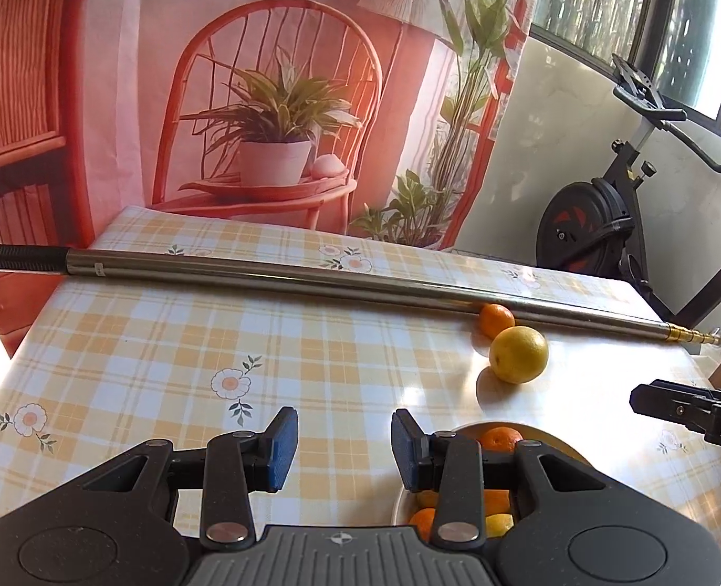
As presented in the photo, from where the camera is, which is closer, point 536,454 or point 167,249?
point 536,454

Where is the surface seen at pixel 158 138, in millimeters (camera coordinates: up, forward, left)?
(232, 489, 289)

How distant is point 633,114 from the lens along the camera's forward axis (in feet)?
4.256

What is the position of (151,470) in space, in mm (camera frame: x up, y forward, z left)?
(-40, 74, 48)

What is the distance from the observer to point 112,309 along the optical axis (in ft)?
1.048

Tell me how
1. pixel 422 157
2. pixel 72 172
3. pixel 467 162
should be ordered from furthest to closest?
pixel 467 162
pixel 422 157
pixel 72 172

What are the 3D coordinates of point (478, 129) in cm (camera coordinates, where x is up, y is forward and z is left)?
(44.5, 96.6, -31.8)

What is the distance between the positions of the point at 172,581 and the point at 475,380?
1.134 feet

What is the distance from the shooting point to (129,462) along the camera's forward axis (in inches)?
3.06

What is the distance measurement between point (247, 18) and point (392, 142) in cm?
43.5

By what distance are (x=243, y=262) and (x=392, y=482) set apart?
0.820ft

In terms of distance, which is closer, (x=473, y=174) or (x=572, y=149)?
(x=473, y=174)

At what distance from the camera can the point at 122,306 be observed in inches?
12.83

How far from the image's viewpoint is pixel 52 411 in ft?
0.714

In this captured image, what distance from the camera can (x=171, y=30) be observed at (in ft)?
1.300

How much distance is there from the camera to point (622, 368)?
16.78 inches

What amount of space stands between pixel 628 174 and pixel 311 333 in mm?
1270

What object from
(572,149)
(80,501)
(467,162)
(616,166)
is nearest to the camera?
(80,501)

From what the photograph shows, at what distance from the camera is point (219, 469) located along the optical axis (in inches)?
3.08

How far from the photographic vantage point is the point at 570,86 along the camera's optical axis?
1273 millimetres

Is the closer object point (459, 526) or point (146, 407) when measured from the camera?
point (459, 526)

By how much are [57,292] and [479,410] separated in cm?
43.2

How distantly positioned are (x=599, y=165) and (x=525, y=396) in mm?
1575
